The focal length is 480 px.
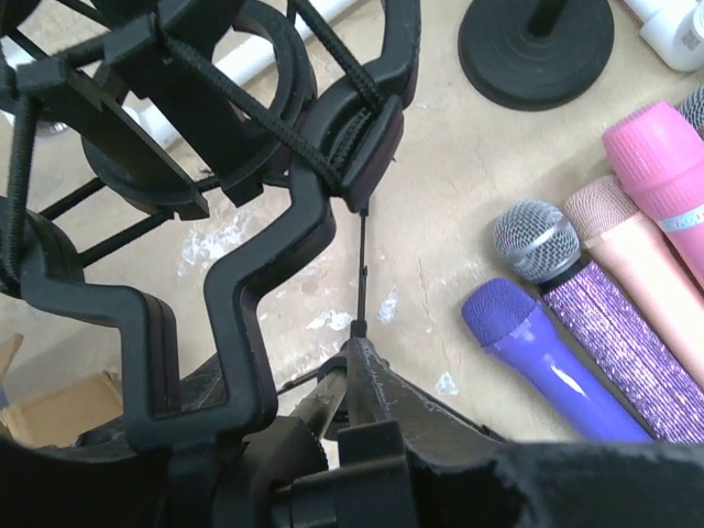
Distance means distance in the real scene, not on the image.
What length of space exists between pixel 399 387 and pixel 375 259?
0.271 metres

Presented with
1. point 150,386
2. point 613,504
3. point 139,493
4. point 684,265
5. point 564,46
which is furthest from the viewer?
point 564,46

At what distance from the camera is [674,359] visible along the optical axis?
0.318 metres

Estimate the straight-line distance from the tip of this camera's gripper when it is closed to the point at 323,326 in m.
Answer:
0.220

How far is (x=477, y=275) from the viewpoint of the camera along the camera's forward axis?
1.177 feet

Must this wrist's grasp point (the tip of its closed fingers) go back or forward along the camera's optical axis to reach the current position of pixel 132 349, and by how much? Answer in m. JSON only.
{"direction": "back", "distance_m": 0.069}

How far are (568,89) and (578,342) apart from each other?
181mm

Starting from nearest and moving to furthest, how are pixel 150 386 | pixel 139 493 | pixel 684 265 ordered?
pixel 139 493 < pixel 150 386 < pixel 684 265

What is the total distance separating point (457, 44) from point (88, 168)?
0.324 meters

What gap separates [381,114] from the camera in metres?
0.091

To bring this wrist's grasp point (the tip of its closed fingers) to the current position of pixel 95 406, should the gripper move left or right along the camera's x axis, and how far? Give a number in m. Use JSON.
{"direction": "left", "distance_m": 0.140}

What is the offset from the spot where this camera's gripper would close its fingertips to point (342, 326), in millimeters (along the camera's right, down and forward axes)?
(8, 23, 218)

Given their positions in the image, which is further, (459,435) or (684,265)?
(684,265)

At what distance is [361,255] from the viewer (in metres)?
0.368

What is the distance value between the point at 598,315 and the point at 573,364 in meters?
0.036

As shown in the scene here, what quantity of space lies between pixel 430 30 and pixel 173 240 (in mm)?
268

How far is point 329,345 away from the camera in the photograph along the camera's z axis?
1.197 feet

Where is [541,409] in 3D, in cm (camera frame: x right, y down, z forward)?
(13.6, 10.5, 34.6)

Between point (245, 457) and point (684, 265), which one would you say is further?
point (684, 265)

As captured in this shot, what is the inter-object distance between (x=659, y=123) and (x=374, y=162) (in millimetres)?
250

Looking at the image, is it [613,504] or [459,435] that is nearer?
[613,504]

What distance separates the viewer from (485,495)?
41mm

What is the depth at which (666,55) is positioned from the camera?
346mm

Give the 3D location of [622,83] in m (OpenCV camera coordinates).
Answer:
(0.200, -0.134, 0.362)

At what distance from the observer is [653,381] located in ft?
1.007

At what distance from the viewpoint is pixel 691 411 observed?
0.303m

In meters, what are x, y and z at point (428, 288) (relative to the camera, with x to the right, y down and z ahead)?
(0.057, 0.019, 0.362)
